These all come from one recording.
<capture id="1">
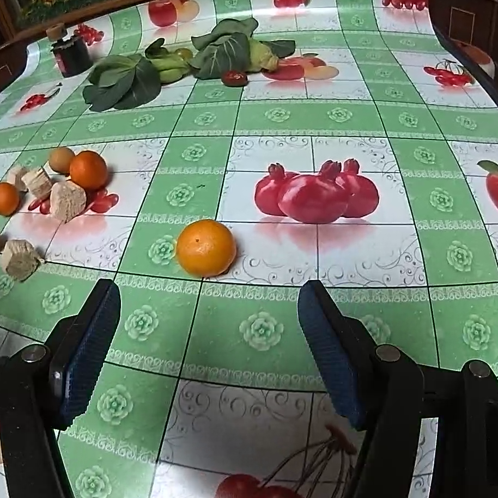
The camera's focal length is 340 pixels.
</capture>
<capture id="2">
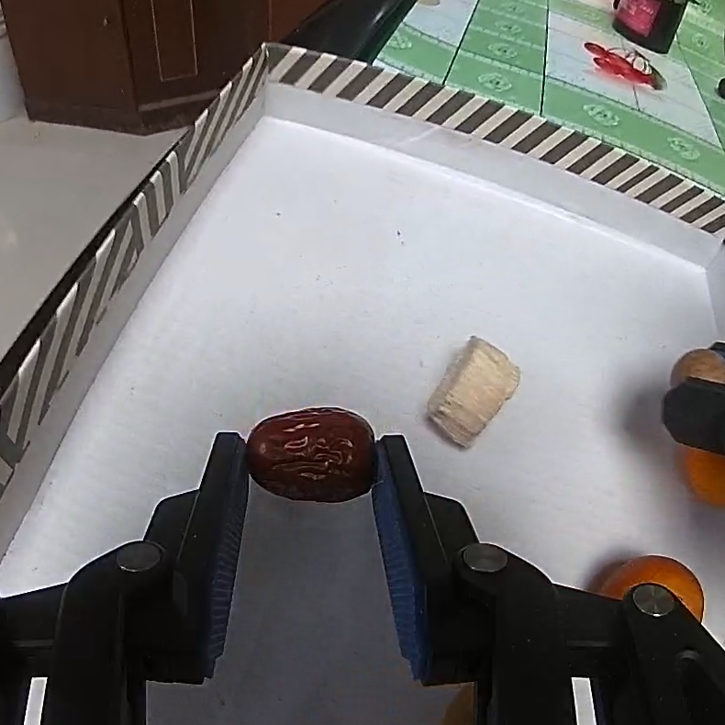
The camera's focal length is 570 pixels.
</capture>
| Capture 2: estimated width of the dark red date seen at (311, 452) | 27 millimeters. |
